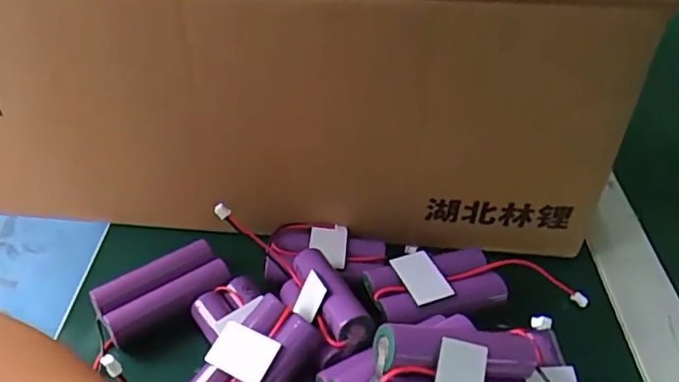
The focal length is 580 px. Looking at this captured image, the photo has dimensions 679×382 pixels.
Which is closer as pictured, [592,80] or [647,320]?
[592,80]

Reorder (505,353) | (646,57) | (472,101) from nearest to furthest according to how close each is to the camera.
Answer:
(505,353), (646,57), (472,101)

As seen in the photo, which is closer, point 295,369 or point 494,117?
point 295,369

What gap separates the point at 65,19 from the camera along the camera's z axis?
0.26 metres

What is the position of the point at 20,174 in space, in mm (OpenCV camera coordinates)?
(-185, -9, 334)

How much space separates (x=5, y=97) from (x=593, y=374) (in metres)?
0.32

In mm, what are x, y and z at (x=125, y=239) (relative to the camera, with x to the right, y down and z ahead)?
(-133, 30, 358)

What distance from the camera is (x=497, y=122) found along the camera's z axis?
312mm

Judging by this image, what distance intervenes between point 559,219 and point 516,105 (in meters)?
0.07

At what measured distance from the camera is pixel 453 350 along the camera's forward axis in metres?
0.22

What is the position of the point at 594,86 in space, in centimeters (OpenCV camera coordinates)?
(12.4, -5.1, 28.1)

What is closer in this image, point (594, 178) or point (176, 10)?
point (176, 10)

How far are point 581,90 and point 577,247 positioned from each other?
3.89 inches

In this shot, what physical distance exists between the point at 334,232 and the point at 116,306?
0.399 feet

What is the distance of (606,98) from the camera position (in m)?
0.28

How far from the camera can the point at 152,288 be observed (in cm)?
29.8

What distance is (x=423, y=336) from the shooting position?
0.714ft

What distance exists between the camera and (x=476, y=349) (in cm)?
22.1

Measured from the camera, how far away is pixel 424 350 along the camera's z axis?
215 mm

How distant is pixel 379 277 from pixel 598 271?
0.14 metres

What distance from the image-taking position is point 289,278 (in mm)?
307

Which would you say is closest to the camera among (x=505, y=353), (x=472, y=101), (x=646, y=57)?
(x=505, y=353)

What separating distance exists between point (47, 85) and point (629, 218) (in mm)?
364
